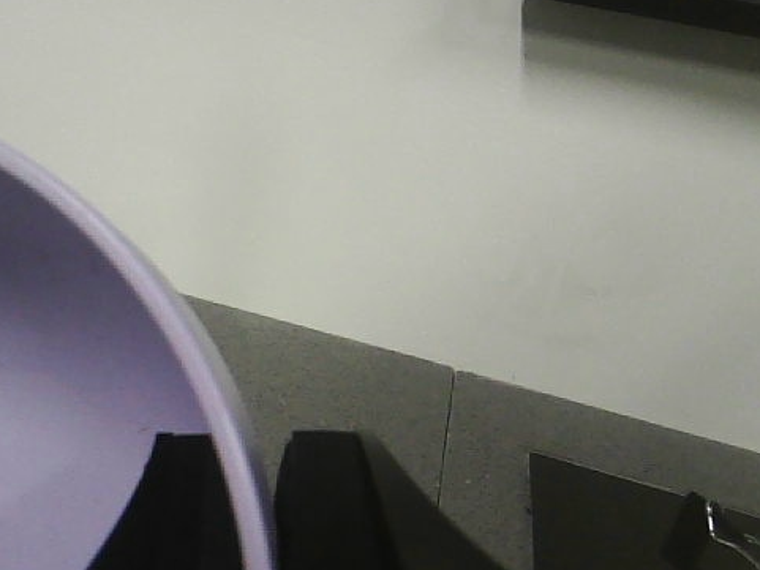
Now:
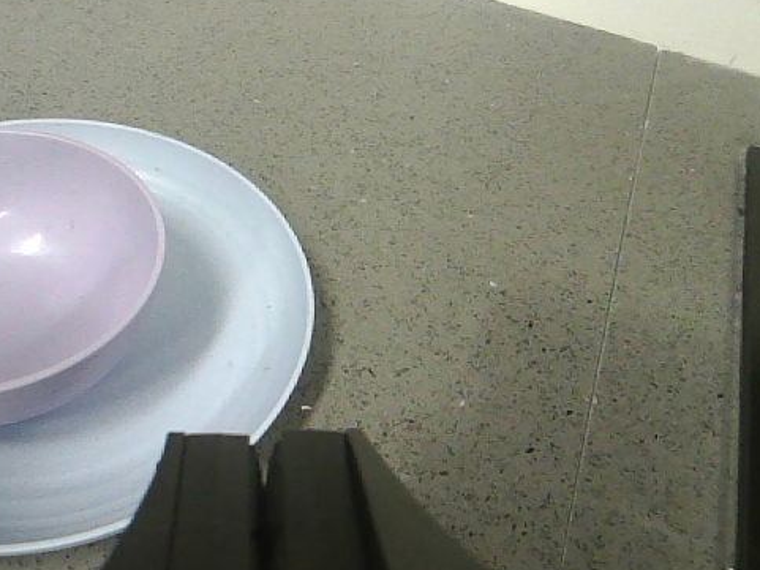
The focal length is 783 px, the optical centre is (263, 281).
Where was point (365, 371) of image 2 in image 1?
out of view
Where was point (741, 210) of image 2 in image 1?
[529, 510]
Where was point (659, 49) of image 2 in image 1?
[455, 370]
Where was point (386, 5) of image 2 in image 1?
[233, 337]
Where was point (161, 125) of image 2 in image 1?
hidden
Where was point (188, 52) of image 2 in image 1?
hidden
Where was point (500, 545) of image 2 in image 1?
out of view
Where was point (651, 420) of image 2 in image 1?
out of view
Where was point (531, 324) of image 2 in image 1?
out of view
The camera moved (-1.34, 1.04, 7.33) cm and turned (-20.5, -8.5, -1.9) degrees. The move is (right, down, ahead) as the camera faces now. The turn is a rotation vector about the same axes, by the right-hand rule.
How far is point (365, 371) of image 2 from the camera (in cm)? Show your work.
Same point in image 1: out of view, so can't triangulate
Estimated depth ≈ 33.6 cm
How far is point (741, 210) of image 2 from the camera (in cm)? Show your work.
Same point in image 1: (529, 510)
Lens distortion: small
With the camera's turn undone = (529, 510) rotated by (20.5, 8.5, 1.9) degrees = (650, 239)
Shift in x = 650 - 741 = -91 px
Pixels from centre = 650 - 263 = 387 px
Depth = (focal length · move right - pixels from centre · move ahead) / shift = (783 · (-1.34) - 387 · 7.33) / (-91) = (-1049.22 - 2836.71) / (-91) = -3885.93 / (-91) = 42.7 cm
